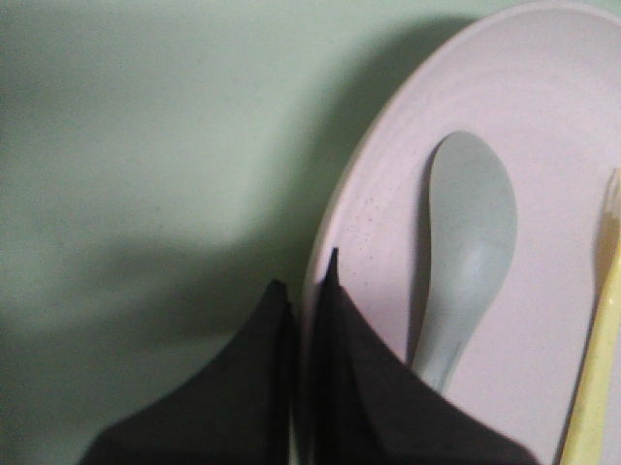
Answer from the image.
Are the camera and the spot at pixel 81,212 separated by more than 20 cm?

No.

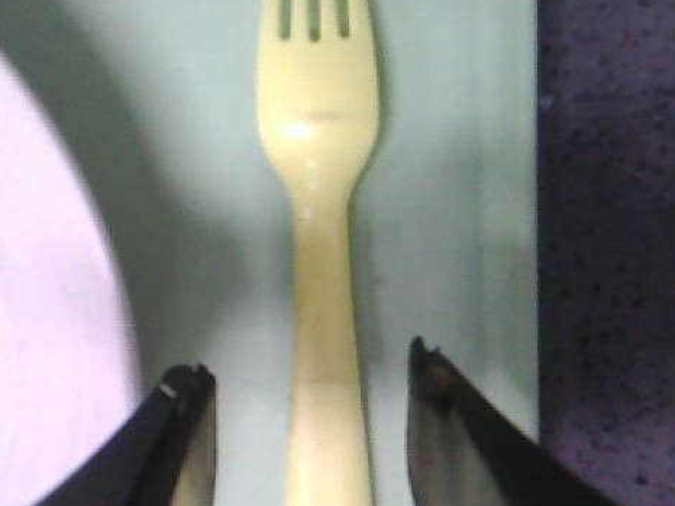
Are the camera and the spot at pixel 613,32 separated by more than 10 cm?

Yes.

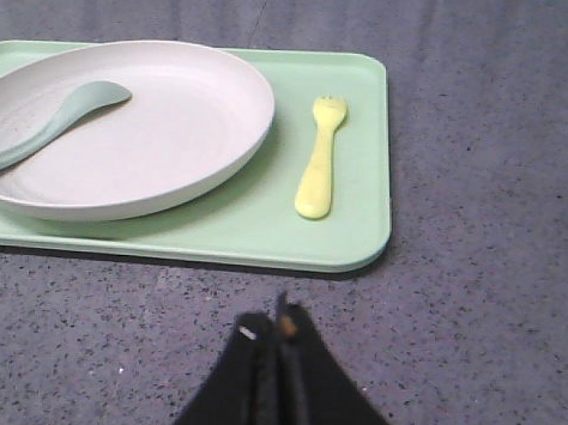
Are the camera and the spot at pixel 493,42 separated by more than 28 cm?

Yes.

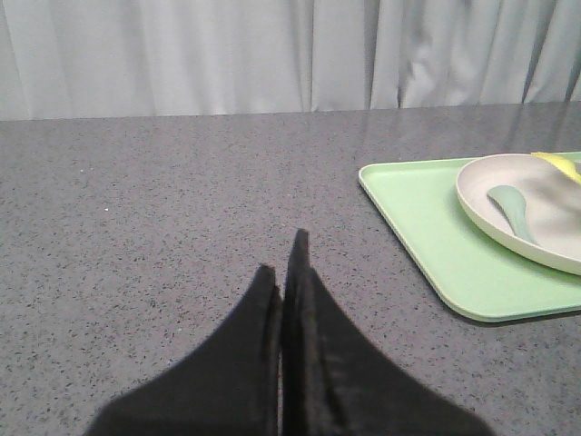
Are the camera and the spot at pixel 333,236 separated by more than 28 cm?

Yes.

